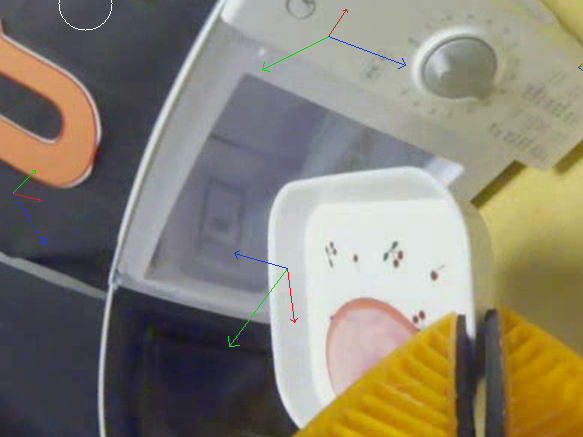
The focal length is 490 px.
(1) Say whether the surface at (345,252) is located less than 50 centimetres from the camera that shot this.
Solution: yes
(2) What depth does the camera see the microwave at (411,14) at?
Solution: 19.9 centimetres
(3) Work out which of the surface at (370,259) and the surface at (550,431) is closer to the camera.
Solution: the surface at (550,431)
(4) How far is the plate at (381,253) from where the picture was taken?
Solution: 20.8 centimetres
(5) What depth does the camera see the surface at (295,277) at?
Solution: 25.8 centimetres
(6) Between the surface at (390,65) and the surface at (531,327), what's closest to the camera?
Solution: the surface at (531,327)
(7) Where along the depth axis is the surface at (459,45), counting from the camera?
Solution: 20.8 centimetres
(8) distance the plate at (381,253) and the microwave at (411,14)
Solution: 12.7 centimetres
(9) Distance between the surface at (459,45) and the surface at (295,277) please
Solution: 16.1 centimetres
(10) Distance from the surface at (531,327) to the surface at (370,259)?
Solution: 9.6 centimetres
